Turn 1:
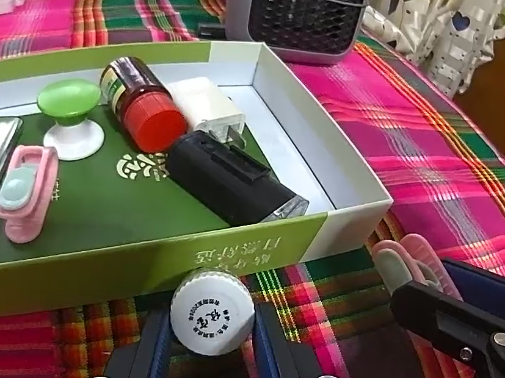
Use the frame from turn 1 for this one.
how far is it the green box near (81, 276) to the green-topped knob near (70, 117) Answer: Straight line: 8.8 cm.
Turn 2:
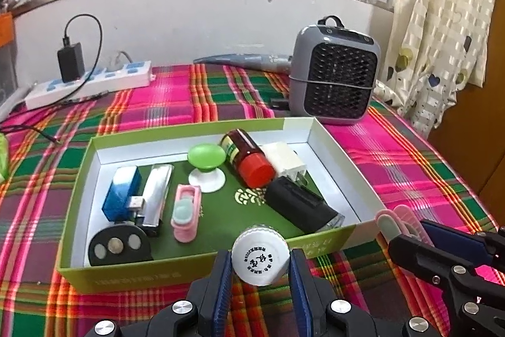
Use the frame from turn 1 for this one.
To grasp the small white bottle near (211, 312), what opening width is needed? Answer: I'd estimate 2.6 cm.
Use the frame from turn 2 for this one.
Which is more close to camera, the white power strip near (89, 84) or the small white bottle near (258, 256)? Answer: The small white bottle, by the look of it.
